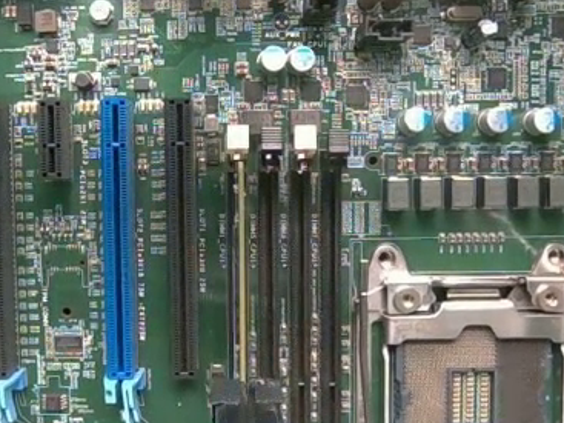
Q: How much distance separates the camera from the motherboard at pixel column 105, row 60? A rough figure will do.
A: ~0.19 meters
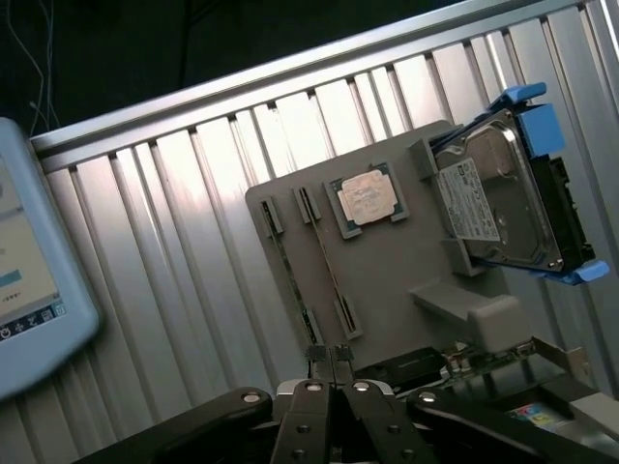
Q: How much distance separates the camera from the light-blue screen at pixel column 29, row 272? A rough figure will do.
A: ~0.33 meters
